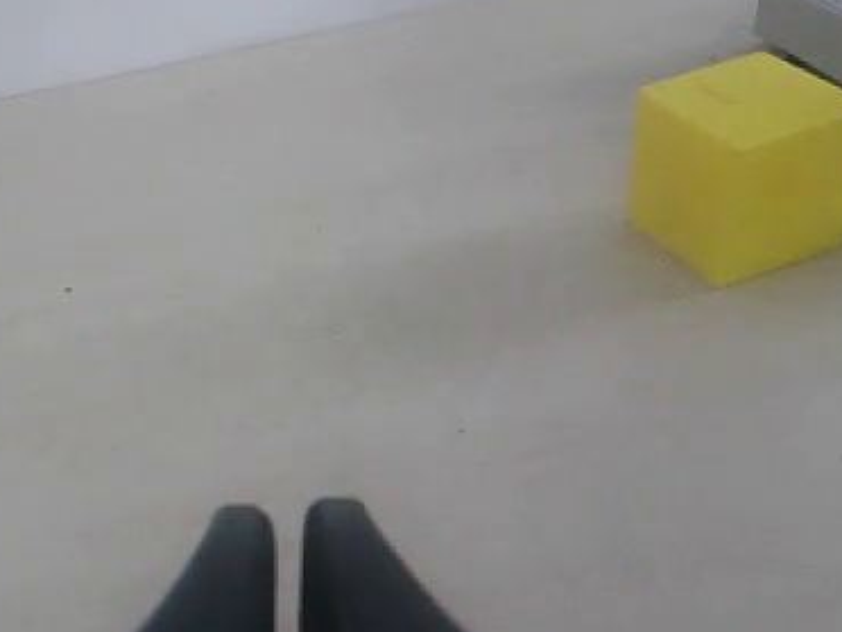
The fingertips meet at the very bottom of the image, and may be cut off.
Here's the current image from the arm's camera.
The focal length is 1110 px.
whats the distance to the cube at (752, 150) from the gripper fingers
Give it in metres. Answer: approximately 0.335 m
